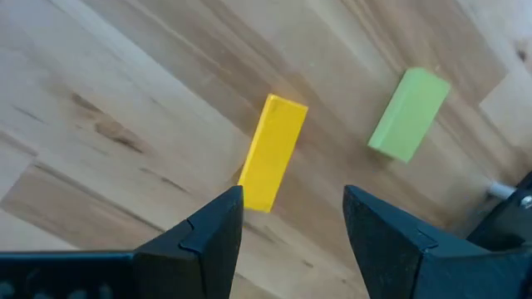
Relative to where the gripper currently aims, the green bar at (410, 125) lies 0.09 m to the right and 0.01 m up.
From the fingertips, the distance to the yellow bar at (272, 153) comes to 0.07 m.
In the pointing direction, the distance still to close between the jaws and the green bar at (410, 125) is 0.09 m.
